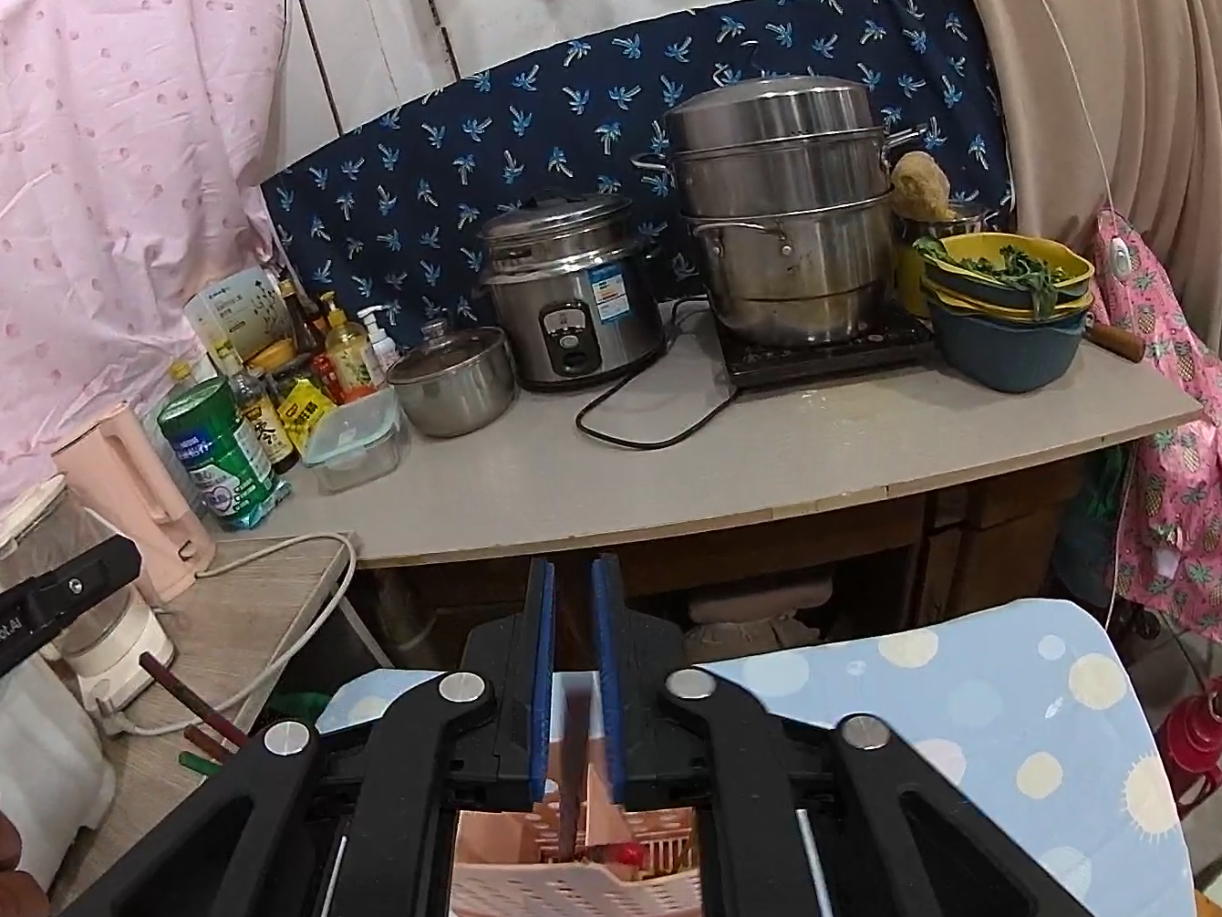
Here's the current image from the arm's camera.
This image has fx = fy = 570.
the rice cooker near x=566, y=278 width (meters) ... 0.224
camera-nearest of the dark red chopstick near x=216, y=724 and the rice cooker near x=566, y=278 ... dark red chopstick
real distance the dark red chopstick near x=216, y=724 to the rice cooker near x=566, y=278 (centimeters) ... 65.9
